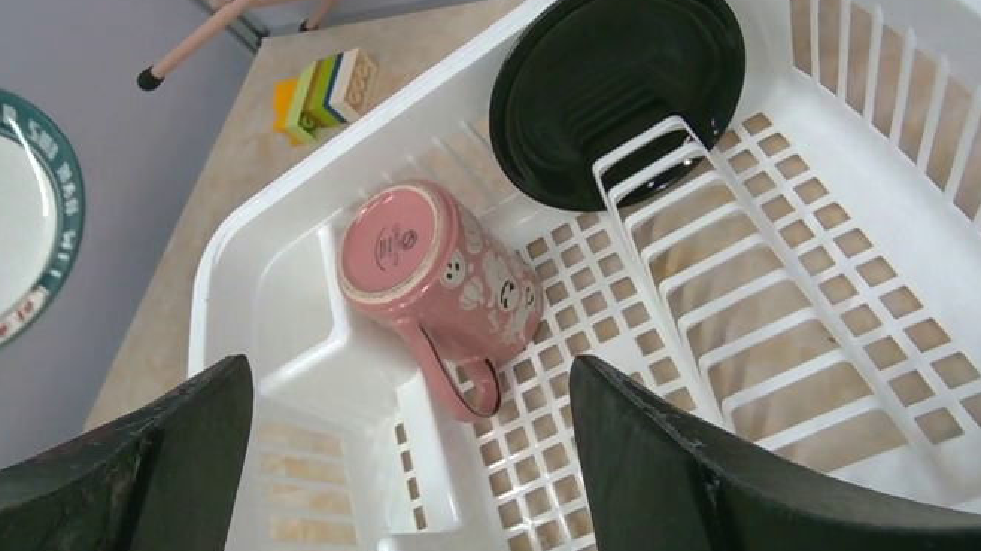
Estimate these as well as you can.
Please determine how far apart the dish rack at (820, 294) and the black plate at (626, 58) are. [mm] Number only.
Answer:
166
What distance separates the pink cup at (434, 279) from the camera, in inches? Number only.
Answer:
13.6
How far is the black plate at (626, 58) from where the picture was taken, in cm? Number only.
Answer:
36.2
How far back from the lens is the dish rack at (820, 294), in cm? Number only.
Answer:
34.3
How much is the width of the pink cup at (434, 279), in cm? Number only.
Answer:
8.1
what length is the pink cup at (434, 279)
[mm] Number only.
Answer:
135
